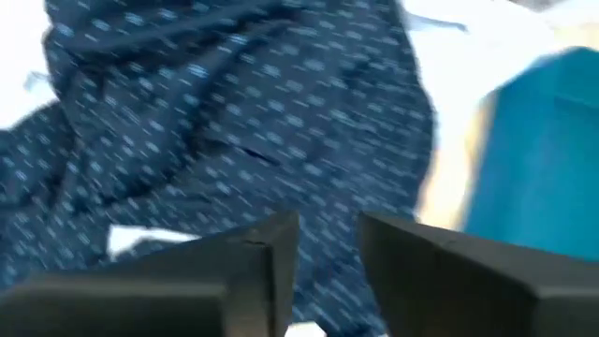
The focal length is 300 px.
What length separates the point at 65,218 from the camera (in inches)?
9.97

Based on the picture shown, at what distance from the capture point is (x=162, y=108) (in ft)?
0.790

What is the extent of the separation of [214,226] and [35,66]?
20.5 cm

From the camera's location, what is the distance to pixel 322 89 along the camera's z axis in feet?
0.789

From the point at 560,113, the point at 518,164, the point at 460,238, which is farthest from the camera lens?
the point at 560,113

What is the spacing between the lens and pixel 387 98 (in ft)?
0.825

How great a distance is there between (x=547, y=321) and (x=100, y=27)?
30.2 cm

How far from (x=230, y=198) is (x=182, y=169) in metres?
0.047

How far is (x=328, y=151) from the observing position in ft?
0.829

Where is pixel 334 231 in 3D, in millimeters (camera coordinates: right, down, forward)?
(29, 52, 255)

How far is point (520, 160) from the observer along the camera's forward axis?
0.765ft

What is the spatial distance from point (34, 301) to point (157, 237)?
0.779ft

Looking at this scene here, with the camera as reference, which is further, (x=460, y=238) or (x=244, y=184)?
(x=244, y=184)

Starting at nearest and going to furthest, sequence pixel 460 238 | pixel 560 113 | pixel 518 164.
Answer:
1. pixel 460 238
2. pixel 518 164
3. pixel 560 113

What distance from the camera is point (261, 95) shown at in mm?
243

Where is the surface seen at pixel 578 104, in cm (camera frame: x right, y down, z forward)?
(26.4, -6.2, 28.3)

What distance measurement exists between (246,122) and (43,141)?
0.178 metres

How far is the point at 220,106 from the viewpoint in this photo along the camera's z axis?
0.811 ft

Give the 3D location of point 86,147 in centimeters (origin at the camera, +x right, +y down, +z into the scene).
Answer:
(-17.8, -1.9, 25.0)

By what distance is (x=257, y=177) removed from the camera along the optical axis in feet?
0.814

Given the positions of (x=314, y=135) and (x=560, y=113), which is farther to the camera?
(x=560, y=113)

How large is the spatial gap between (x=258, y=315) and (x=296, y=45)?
0.743 feet

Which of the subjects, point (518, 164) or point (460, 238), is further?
point (518, 164)
